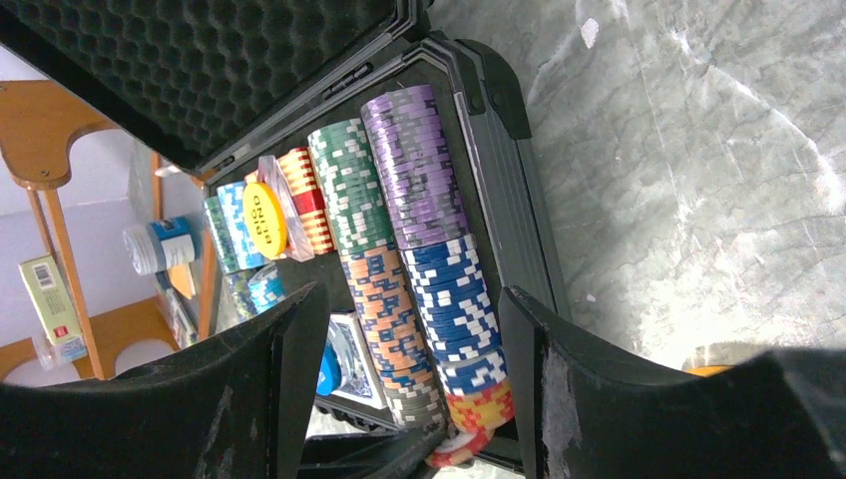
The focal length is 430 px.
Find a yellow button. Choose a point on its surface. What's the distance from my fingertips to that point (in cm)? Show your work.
Where the fingertips would meet: at (414, 291), depth ≈ 14.9 cm
Yellow button: at (262, 210), depth ≈ 27.5 cm
Forward = object depth - fingertip depth = 27.5 - 14.9 = 12.6 cm
Right of the fingertips ≈ -10.1 cm
Down from the fingertips ≈ -3.6 cm
Distance = √(forward² + right² + down²) = √(12.6² + (-10.1)² + (-3.6)²) = 16.5 cm
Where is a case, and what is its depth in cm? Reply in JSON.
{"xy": [221, 75], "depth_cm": 28.9}
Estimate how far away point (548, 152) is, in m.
0.21
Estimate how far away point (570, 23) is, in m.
0.19
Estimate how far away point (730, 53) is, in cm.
15.2
